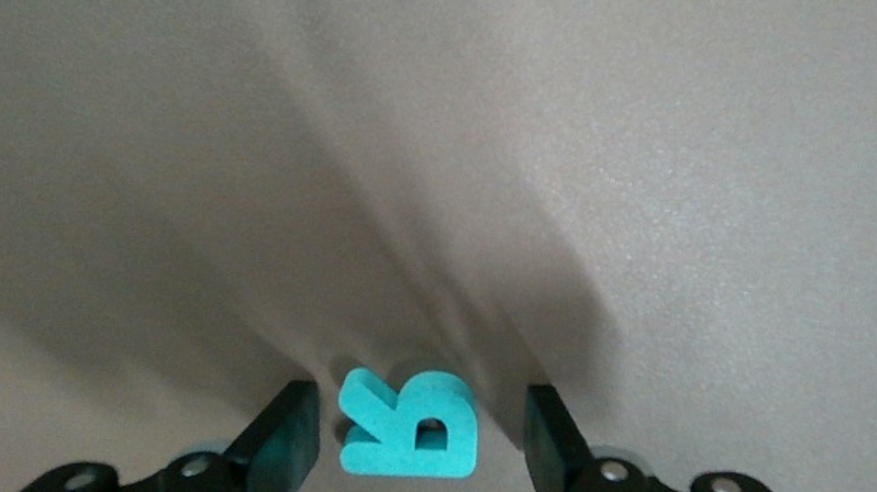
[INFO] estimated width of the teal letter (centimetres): 3.0
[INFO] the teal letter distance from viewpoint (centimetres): 14.4
